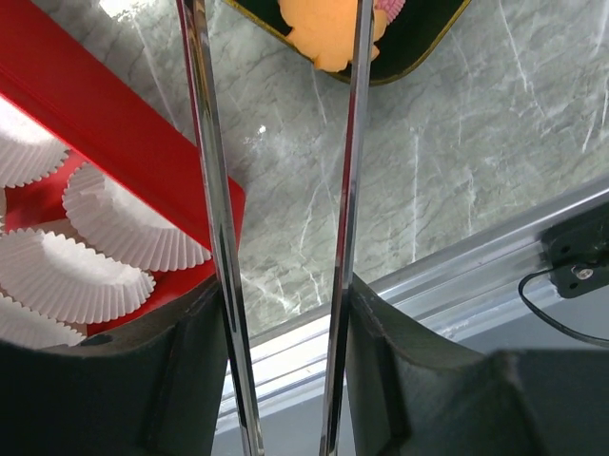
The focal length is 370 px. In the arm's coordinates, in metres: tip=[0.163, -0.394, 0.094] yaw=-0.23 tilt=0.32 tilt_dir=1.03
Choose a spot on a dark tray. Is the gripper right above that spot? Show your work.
Dark tray: pixel (423, 21)
Spot straight below the gripper: (280, 183)
Gap right in the picture: about 0.064 m
Gap up in the picture: about 0.086 m
Picture right, in the arm's axes = (cos(yaw), sin(yaw)) = (cos(-0.23), sin(-0.23)) = (0.974, -0.228)
Picture up, in the arm's axes = (-sin(yaw), cos(yaw)) = (0.228, 0.974)
Move = gap right * picture right + gap up * picture up = 0.064 * (0.974, -0.228) + 0.086 * (0.228, 0.974) = (0.082, 0.069) m
Goal = tip + move = (0.163, -0.394) + (0.082, 0.069) = (0.245, -0.325) m
Length of the move = sqrt(0.082^2 + 0.069^2) = 0.107 m
Lined up (within 0.02 m)? 0.107 >= 0.02, so no
